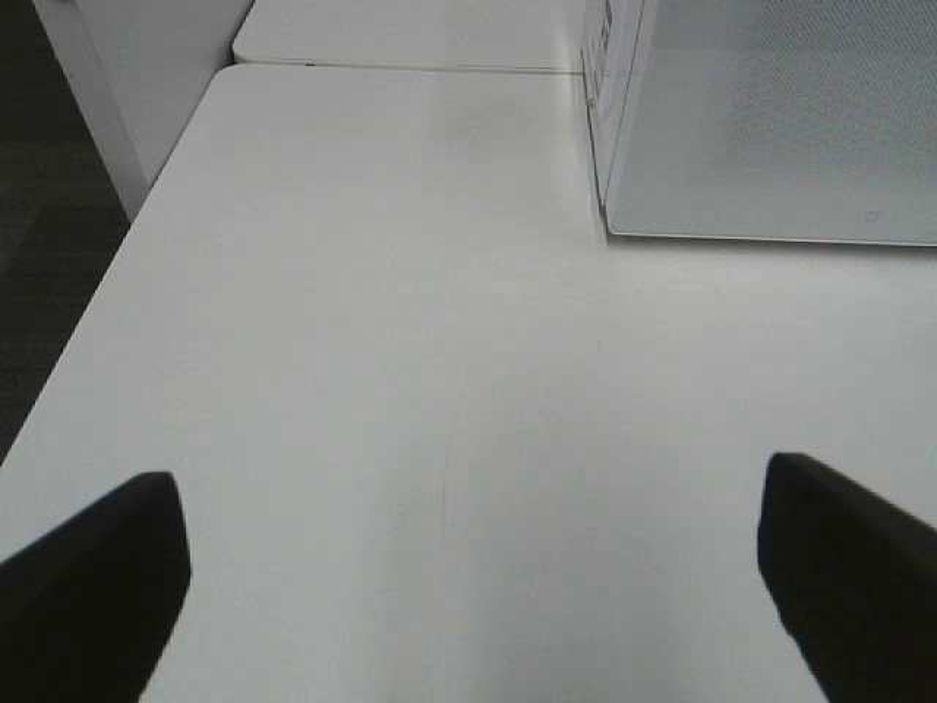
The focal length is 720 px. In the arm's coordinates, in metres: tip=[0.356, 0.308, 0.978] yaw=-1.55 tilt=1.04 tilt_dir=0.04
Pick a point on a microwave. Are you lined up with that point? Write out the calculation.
Microwave: at (778, 132)
Spot straight below the gripper: below the image
Gap right in the image ≈ 0.192 m
Gap up in the image ≈ 0.324 m
Image right, in the arm's axes = (cos(yaw), sin(yaw)) = (cos(-1.55), sin(-1.55)) = (0.021, -1.000)
Image up, in the arm's axes = (-sin(yaw), cos(yaw)) = (1.000, 0.021)
Move = gap right × image right + gap up × image up = 0.192 × (0.021, -1.000) + 0.324 × (1.000, 0.021) = (0.328, -0.185) m
Goal = tip + move = (0.356, 0.308) + (0.328, -0.185) = (0.684, 0.123) m
Distance to move = √(0.328² + (-0.185)²) = 0.377 m
Lined up (within 0.02 m)? 0.377 ≥ 0.02, so no
